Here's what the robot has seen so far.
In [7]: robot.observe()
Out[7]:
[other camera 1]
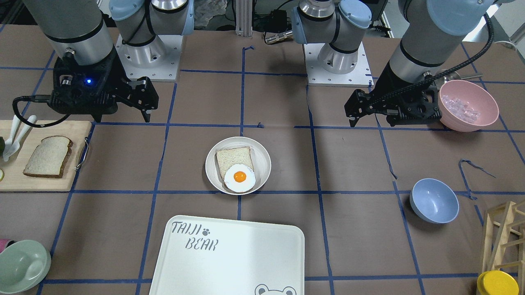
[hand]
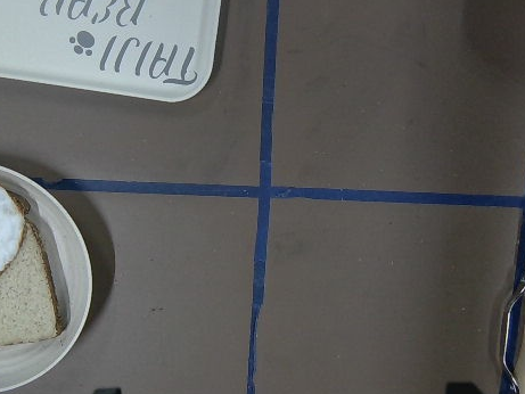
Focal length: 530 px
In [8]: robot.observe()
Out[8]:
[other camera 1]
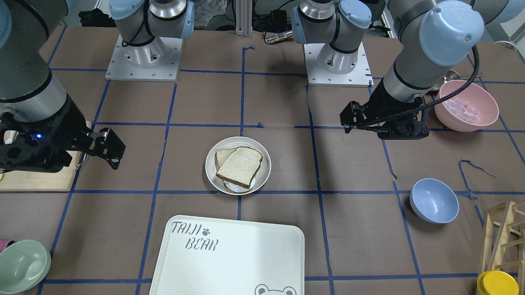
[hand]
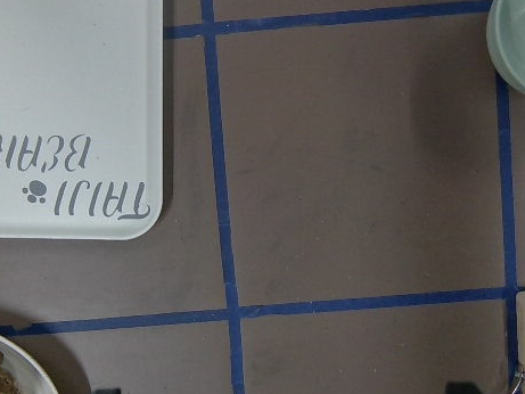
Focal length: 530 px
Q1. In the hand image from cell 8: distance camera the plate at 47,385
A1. 0.447 m from the camera.

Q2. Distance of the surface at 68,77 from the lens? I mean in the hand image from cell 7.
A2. Roughly 0.436 m.

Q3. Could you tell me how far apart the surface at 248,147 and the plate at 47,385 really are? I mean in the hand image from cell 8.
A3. Just about 0.268 m.

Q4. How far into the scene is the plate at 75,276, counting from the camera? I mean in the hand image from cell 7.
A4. It's about 0.449 m away.

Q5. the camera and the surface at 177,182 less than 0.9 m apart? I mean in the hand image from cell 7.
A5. Yes.

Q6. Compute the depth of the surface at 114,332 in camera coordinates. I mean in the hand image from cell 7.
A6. That's 0.468 m.

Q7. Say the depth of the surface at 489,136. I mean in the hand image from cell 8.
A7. Looks like 0.446 m.

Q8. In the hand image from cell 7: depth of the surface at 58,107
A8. The surface at 58,107 sits about 0.440 m away.

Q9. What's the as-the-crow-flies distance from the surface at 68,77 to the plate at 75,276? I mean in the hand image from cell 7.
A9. Just about 0.169 m.

